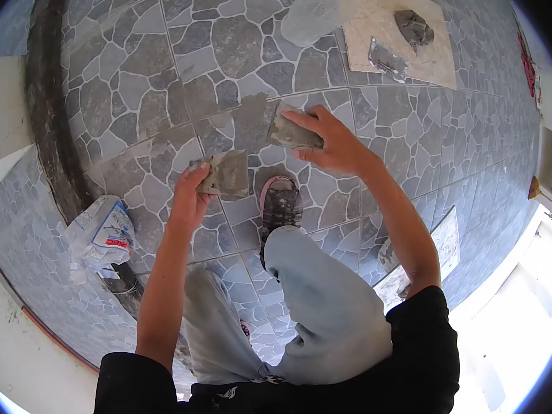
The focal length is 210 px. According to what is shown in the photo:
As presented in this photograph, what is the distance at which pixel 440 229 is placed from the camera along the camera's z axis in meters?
0.505

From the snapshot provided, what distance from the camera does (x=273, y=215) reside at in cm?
53.9

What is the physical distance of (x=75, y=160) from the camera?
394 mm

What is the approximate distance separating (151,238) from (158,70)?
0.479m

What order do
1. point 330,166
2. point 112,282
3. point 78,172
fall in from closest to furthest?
point 330,166
point 78,172
point 112,282

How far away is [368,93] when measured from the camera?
0.485 meters

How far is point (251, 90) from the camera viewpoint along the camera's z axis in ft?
1.450

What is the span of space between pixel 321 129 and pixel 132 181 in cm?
49.1

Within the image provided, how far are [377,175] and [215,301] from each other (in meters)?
0.471

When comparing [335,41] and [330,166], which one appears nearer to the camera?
[330,166]

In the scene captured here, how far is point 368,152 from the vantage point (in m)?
0.316

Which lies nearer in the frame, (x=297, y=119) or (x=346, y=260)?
(x=297, y=119)

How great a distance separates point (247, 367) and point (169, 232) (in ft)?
1.120

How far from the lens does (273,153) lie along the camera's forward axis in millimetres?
527

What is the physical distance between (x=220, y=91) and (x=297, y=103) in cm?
18.5

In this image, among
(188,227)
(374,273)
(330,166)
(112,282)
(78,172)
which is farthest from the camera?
(374,273)

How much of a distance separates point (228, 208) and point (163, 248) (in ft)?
0.830

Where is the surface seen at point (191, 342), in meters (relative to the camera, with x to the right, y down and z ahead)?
(-0.205, 0.344, 0.426)

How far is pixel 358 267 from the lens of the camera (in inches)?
31.03

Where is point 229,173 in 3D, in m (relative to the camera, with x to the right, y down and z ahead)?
(-0.082, -0.059, 0.369)

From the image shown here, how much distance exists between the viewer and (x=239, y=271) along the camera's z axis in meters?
0.679

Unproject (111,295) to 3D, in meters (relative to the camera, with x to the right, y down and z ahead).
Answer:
(-0.684, 0.379, 0.639)

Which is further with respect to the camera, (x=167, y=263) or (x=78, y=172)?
(x=78, y=172)
